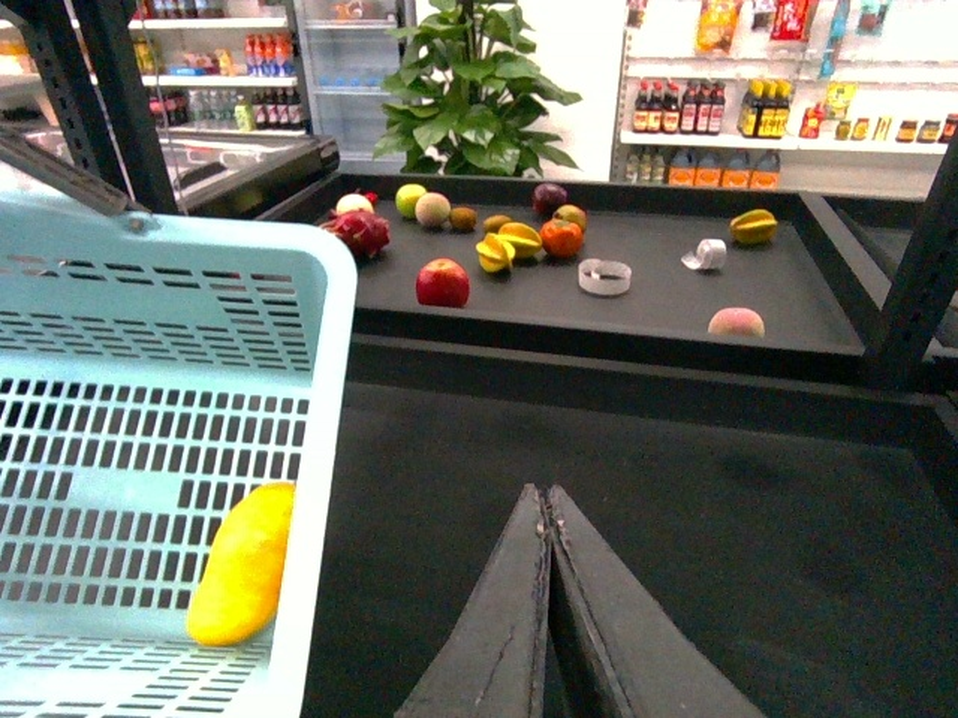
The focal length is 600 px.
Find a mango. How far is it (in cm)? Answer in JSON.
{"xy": [241, 566], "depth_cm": 42.6}
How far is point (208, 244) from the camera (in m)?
0.352
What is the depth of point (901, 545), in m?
0.605
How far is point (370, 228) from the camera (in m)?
1.205
